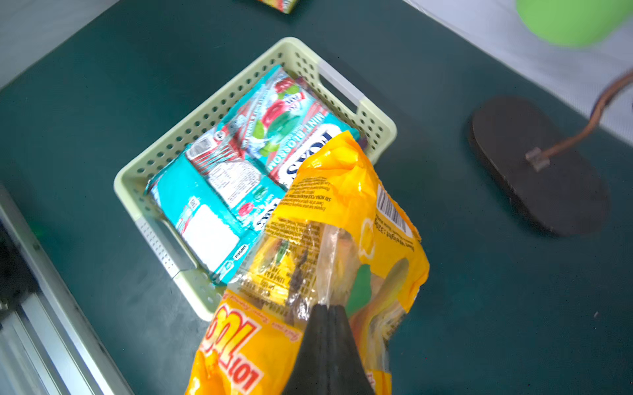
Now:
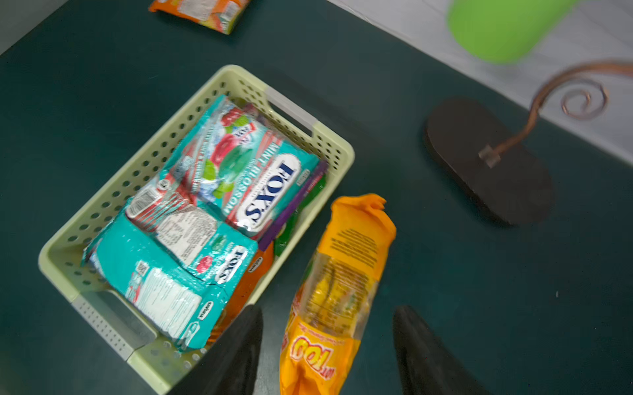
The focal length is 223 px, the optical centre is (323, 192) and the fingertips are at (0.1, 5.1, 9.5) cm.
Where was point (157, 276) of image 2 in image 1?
[205, 212]
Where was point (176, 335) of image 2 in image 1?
[213, 269]
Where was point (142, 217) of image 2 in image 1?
[199, 160]
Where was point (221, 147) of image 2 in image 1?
[272, 111]
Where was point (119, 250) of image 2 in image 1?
[176, 186]
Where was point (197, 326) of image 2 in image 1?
[232, 265]
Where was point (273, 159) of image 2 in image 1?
[318, 127]
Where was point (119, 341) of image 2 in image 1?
[169, 260]
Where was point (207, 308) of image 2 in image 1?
[242, 250]
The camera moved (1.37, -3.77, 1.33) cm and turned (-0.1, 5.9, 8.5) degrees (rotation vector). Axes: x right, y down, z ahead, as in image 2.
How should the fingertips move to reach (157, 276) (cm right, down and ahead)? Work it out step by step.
In image 1: (205, 212)
Lens distortion: small, but non-square pixels can throw off triangulation
Depth ≈ 23.3 cm
Right of the camera ≈ -17.6 cm
Down from the camera ≈ 8.2 cm
Offset = (right, down, depth) - fingertips = (-17.6, 8.2, 23.3) - (0.1, 5.1, 9.5) = (-17.7, 3.1, 13.8) cm
Between the fingers? no
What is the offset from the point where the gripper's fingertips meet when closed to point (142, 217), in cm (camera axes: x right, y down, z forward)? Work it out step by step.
In image 1: (199, 160)
Lens distortion: small, but non-square pixels can throw off triangulation
Depth ≈ 24.9 cm
Right of the camera ≈ -20.4 cm
Down from the camera ≈ 2.6 cm
Offset = (right, down, depth) - fingertips = (-20.4, 2.6, 24.9) - (0.1, 5.1, 9.5) = (-20.5, -2.5, 15.4) cm
Between the fingers? no
